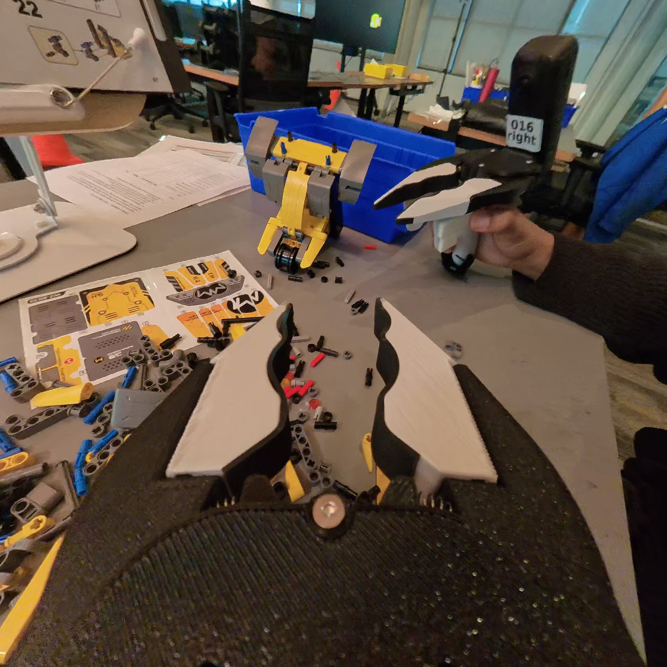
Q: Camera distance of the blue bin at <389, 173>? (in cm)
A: Approximately 33.9 centimeters
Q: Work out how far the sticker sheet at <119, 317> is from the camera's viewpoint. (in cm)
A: Approximately 24.9 centimeters
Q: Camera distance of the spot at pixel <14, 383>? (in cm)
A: Approximately 19.0 centimeters
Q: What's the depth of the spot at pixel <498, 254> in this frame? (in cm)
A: Approximately 32.9 centimeters
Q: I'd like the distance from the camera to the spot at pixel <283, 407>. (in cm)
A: Approximately 7.8 centimeters
